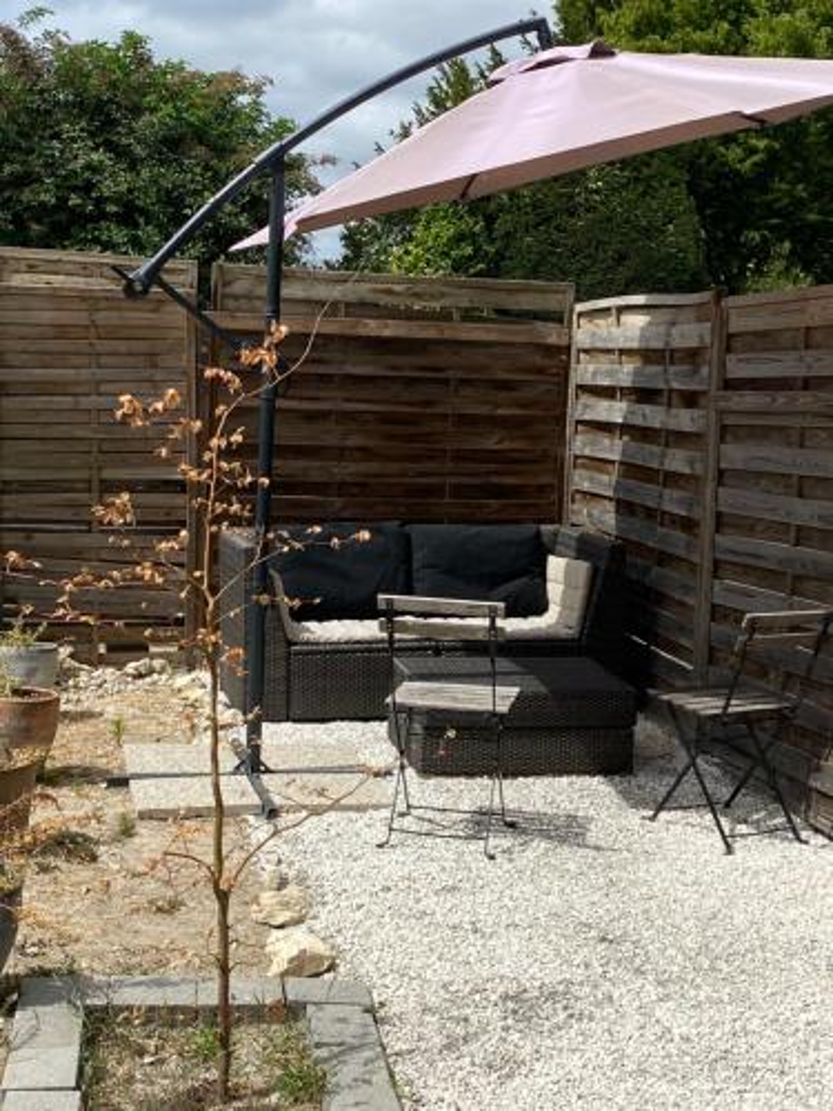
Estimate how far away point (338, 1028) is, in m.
3.981
